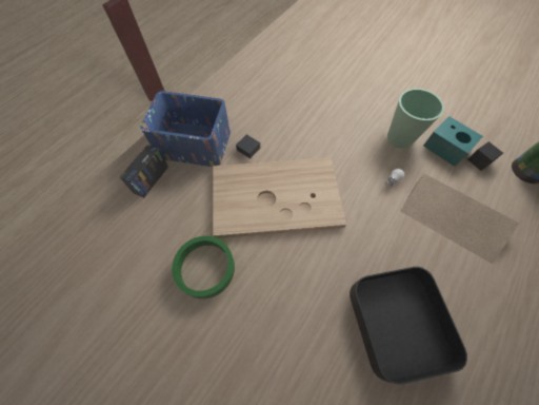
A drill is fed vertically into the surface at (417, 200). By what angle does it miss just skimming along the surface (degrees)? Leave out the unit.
66
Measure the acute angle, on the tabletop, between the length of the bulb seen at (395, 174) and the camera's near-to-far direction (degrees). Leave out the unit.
49
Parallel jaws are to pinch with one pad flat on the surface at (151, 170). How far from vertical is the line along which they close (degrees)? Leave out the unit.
90
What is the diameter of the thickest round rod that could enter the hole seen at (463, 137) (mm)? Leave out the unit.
28
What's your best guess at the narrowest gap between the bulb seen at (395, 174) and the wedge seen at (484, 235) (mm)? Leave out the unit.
24
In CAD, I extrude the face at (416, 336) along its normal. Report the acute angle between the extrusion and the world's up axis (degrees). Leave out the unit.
0
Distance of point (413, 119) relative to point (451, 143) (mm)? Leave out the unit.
96
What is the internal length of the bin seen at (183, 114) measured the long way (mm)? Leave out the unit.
118
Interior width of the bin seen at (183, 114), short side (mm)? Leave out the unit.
85
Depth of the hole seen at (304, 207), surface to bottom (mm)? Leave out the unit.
5
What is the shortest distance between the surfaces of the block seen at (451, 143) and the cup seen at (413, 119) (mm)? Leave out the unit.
12
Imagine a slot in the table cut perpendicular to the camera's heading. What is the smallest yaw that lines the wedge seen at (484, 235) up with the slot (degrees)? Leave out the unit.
36
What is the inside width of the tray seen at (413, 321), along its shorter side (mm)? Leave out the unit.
113
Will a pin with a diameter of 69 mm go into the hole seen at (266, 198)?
No
